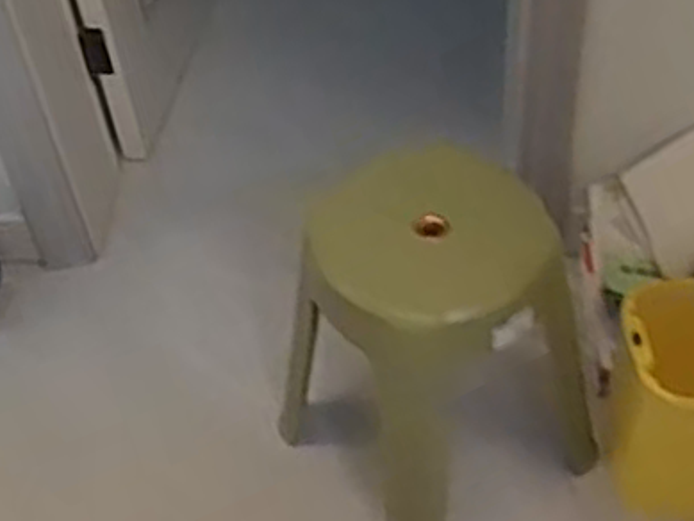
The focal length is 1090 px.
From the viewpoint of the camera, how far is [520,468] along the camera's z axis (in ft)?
5.783

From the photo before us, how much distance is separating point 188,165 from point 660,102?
3.138 ft

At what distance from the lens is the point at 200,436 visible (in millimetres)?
1983

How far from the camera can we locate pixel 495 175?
1.441 m

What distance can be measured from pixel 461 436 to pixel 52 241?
0.802 meters

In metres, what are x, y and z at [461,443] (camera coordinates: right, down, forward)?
(0.190, 0.301, 1.785)

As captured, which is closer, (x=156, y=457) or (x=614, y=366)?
(x=614, y=366)

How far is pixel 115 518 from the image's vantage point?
197.0 cm

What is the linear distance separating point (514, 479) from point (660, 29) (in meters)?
0.776

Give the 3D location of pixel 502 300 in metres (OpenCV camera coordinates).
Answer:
(0.202, 0.052, 1.398)

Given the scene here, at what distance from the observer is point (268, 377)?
1.953m

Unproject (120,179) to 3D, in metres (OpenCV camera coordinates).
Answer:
(-0.461, -0.167, 2.306)

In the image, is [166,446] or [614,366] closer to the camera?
[614,366]

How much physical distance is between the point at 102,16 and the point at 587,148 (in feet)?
3.097

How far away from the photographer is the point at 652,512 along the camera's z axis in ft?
5.534

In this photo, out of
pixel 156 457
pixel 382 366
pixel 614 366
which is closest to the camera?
pixel 382 366

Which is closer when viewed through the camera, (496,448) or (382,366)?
(382,366)

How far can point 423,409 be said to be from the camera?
1.401 meters

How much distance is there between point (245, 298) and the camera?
6.729 feet

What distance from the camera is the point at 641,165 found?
189.5cm

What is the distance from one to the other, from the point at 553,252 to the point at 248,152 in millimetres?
1054

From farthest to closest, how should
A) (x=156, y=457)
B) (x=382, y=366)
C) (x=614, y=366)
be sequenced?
(x=156, y=457)
(x=614, y=366)
(x=382, y=366)

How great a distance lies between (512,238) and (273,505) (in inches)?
31.39
